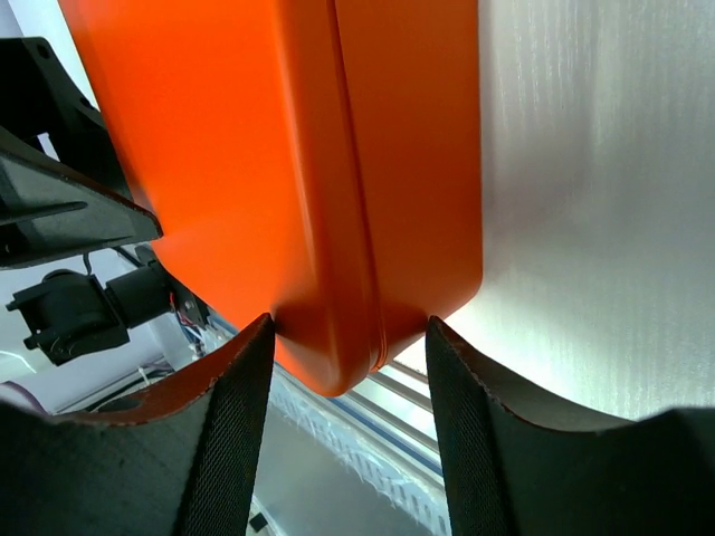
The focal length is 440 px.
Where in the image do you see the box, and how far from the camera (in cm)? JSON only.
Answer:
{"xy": [269, 168], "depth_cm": 10.2}

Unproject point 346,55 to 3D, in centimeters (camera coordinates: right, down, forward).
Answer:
(-0.3, -4.4, 9.0)

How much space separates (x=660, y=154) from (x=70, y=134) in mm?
279

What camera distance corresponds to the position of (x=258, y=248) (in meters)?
0.125

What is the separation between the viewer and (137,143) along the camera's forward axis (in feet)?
0.608

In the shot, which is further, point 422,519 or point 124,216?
point 422,519

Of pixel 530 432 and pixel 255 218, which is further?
pixel 255 218

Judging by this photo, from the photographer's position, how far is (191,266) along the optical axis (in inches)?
7.67

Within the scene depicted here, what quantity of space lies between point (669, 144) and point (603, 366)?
0.071m

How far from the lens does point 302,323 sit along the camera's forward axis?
0.395 ft

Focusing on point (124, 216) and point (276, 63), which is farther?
point (124, 216)

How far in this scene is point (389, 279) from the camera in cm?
11.7

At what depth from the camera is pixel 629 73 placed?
9.9cm

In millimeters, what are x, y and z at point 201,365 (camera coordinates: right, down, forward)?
(-34, 21, 94)

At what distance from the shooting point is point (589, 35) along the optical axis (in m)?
0.102

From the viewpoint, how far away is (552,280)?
0.138m

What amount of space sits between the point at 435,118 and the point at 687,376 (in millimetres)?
99

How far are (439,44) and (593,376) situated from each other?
0.113 metres
